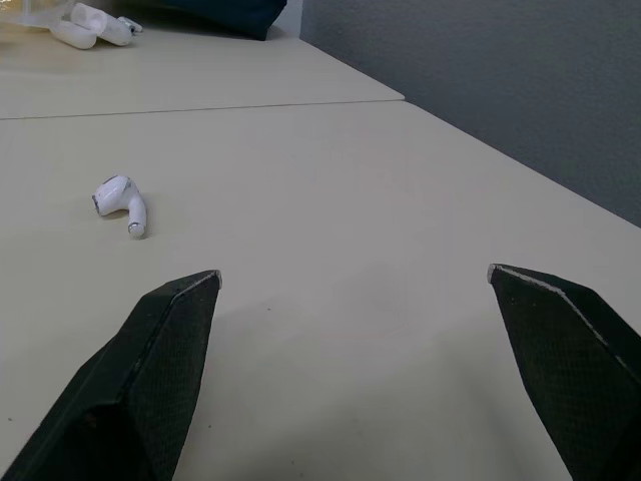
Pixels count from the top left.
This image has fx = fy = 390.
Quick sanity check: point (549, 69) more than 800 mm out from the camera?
no

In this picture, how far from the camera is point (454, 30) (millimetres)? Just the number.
481

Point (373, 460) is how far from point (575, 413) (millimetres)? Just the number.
54

